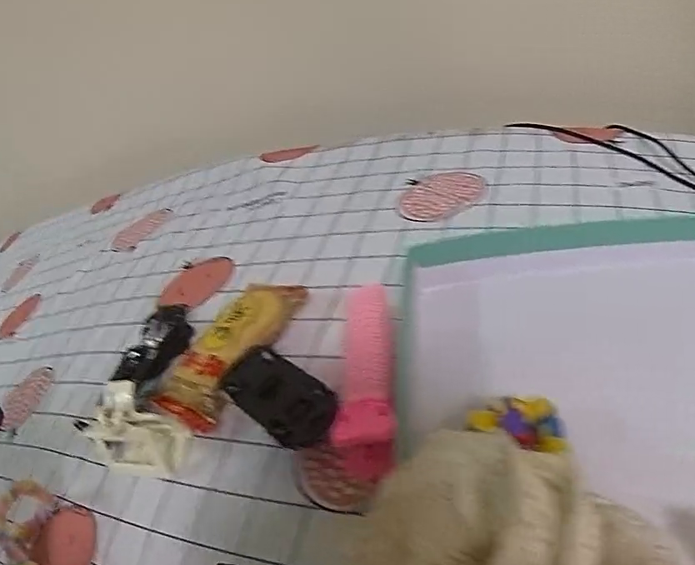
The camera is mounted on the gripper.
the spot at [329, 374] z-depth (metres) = 0.272
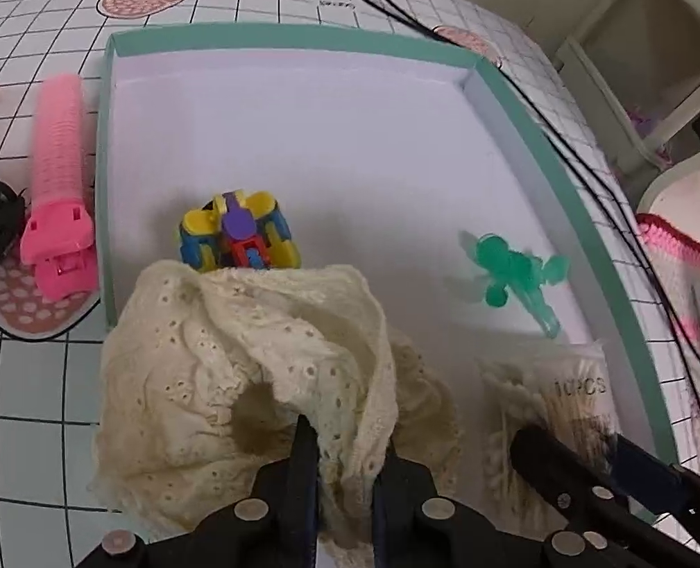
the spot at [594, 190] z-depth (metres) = 0.285
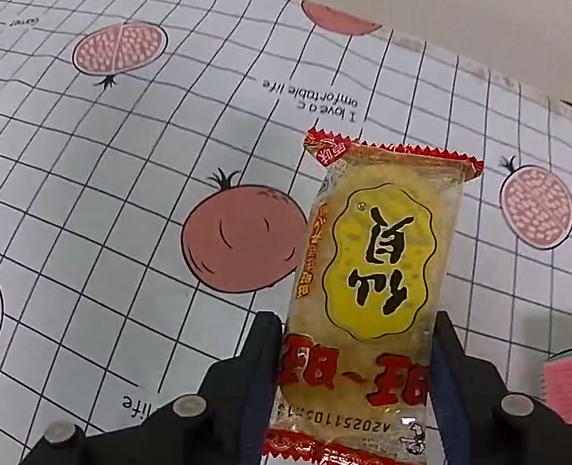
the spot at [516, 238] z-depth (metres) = 0.252
